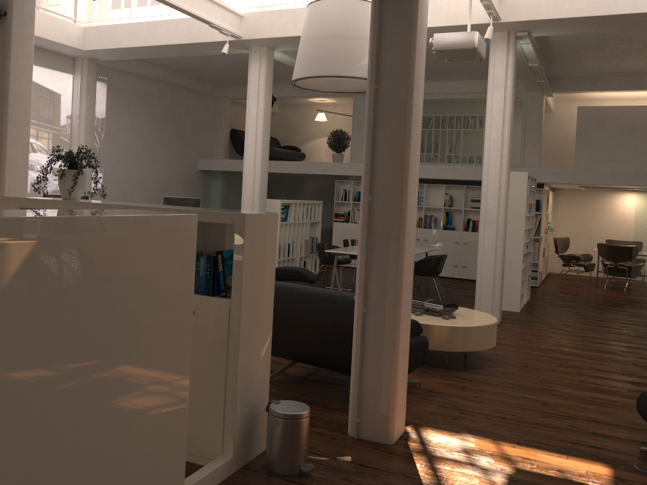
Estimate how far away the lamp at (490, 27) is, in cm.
1007.5
